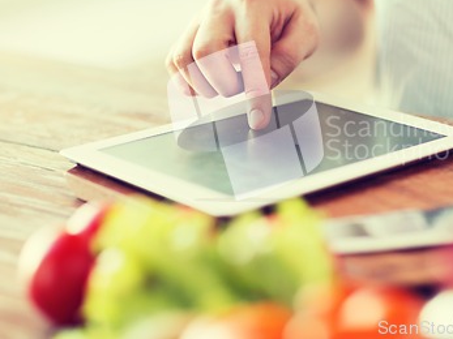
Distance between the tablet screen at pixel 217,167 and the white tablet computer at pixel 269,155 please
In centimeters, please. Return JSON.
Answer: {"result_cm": 4.9}
